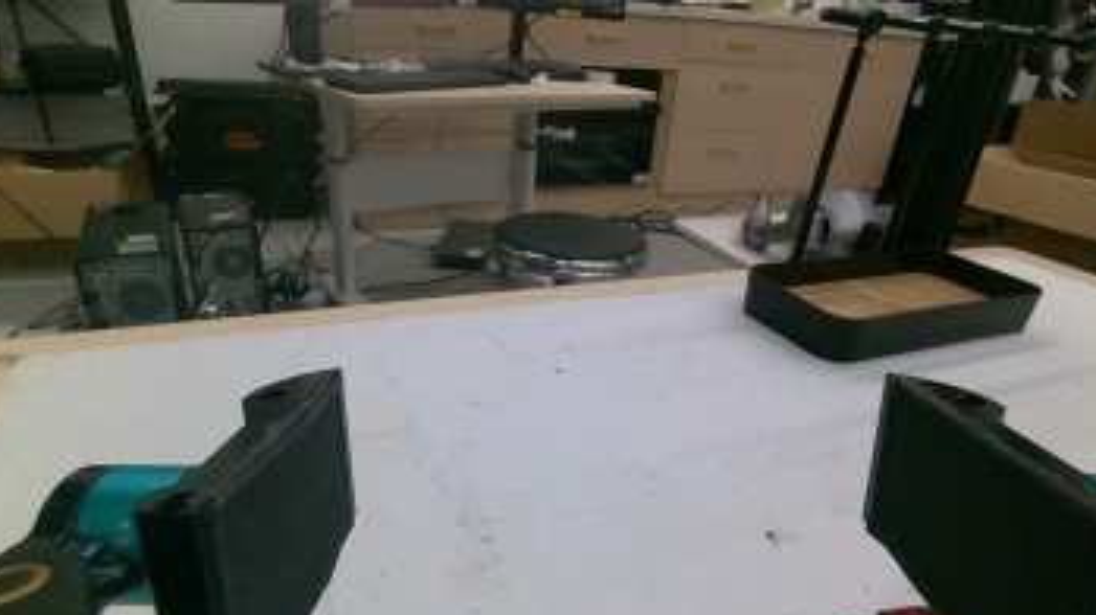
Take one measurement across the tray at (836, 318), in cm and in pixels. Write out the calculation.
Physical size: about 20.3 cm
Edge pixels: (752, 316), (1040, 294)
Size in pixels = sqrt((1040 - 752)^2 + (316 - 294)^2) = 289 px
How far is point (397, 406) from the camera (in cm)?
34.4
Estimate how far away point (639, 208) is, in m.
2.997
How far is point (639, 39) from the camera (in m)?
2.616
